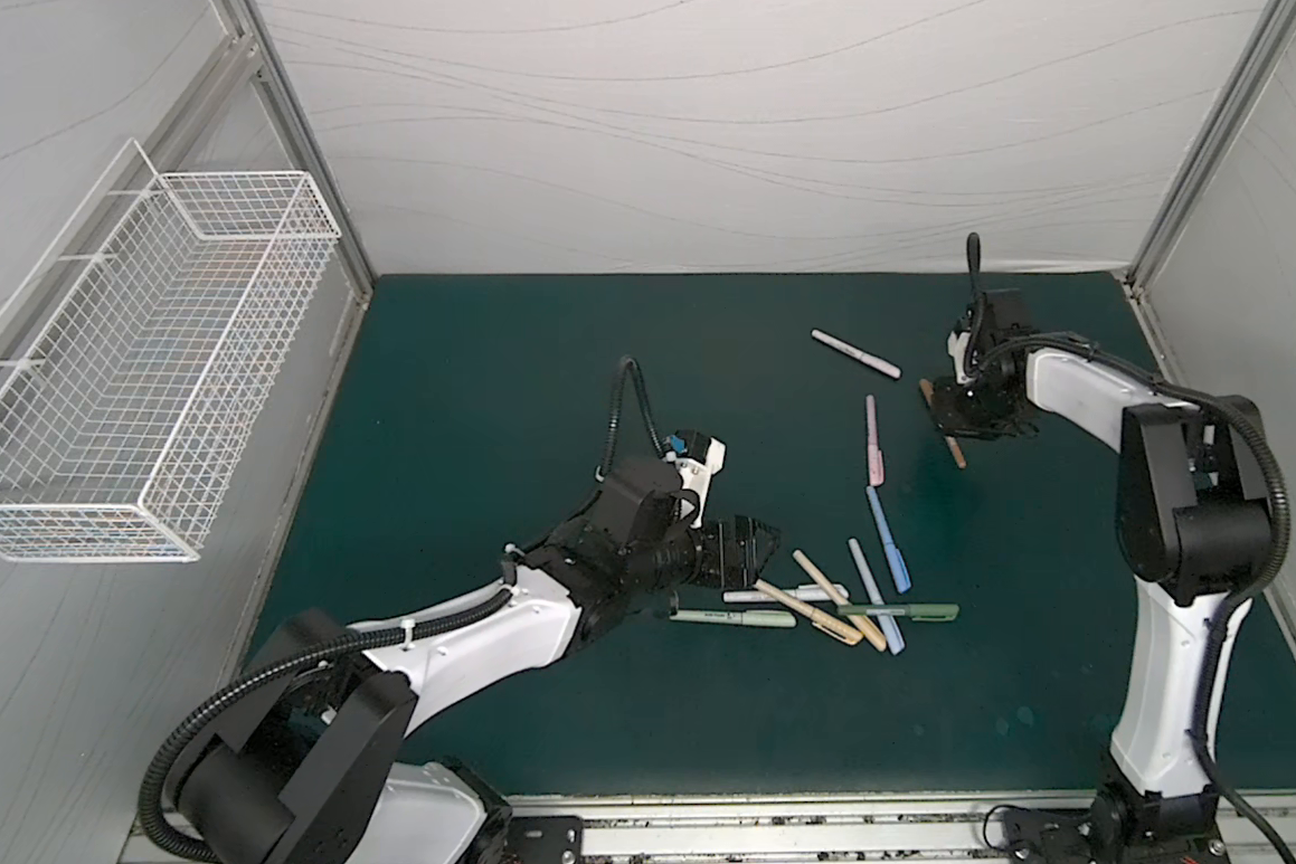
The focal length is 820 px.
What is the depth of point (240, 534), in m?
0.950
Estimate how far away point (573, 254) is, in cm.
123.7
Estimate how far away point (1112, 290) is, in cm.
125.8
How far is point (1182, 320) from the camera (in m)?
1.208
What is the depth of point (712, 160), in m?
1.116
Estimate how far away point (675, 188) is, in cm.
113.7
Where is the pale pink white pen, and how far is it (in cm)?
(853, 352), 115.3 cm
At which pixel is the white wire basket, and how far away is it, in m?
(121, 395), 0.703 m
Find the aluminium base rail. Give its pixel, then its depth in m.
(890, 855), 0.770 m
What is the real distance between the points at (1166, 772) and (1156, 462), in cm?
26.5
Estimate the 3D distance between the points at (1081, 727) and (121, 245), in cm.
102.4
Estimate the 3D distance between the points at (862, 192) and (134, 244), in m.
0.855
